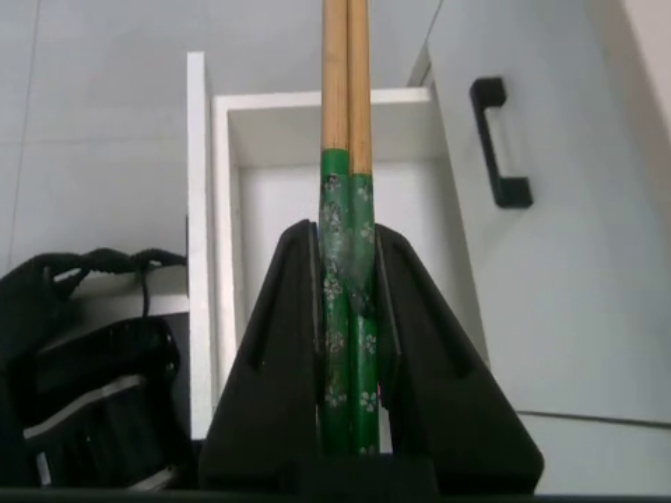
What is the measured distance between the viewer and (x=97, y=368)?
2.265 ft

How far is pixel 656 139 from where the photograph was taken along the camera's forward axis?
19.9cm

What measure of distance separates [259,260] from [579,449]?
0.40 meters

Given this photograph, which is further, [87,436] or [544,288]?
[87,436]

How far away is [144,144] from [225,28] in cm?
36.6

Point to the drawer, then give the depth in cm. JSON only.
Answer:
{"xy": [224, 210], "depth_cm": 45.8}

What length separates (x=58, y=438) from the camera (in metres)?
0.63

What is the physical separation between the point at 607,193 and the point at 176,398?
67.6 cm

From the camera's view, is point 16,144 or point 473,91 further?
point 16,144

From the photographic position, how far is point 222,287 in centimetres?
43.8

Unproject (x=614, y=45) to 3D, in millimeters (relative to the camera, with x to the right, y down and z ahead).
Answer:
(127, -94, 213)

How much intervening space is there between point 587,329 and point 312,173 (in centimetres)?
41.0

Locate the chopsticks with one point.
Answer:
[344,140]

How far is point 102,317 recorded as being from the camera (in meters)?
0.70

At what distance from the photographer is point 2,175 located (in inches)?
38.39

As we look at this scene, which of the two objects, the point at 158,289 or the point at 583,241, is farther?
the point at 158,289

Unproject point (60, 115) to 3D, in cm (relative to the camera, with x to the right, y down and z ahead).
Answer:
(-64.7, -32.1, 102.3)

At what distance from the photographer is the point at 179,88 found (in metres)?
1.06

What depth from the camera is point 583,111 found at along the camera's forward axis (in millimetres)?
245
